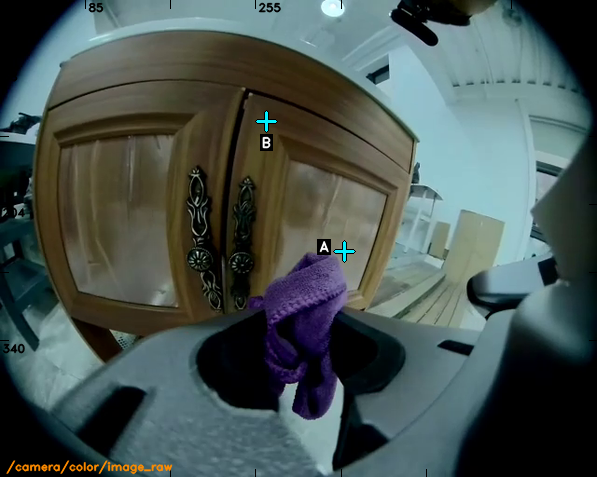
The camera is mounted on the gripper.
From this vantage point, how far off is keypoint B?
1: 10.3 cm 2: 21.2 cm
1

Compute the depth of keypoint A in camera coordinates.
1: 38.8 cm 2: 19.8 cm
2

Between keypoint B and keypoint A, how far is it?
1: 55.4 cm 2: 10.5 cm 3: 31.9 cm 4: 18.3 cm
4

